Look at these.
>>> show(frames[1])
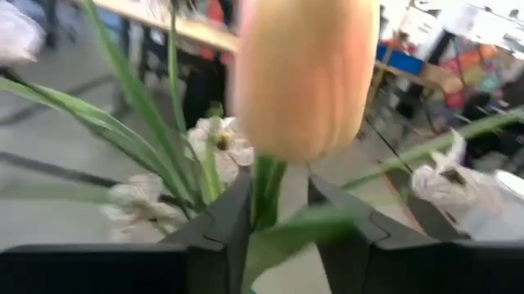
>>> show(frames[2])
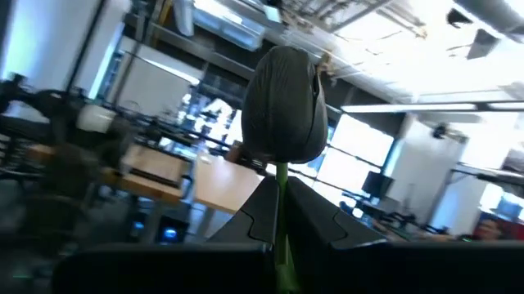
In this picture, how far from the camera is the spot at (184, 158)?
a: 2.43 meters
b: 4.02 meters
a
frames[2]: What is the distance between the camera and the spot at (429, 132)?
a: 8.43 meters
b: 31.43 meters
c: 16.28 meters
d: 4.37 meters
d
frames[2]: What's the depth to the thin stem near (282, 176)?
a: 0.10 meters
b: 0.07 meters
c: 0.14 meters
a
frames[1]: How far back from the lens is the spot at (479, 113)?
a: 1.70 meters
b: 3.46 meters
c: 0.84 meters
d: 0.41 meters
b
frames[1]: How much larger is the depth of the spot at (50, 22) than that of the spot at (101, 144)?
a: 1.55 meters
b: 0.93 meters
b
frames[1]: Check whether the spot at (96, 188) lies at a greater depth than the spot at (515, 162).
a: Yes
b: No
b
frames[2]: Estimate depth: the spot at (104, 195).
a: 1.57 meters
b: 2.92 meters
b
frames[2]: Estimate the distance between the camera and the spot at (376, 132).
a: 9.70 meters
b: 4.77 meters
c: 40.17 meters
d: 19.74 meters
b
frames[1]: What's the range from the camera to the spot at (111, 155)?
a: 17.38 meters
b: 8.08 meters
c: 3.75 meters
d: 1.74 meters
d
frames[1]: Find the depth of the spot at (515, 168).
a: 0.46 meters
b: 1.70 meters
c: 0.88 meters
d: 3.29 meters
d
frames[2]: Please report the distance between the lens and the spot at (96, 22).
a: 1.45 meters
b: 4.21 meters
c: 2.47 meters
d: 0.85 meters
a
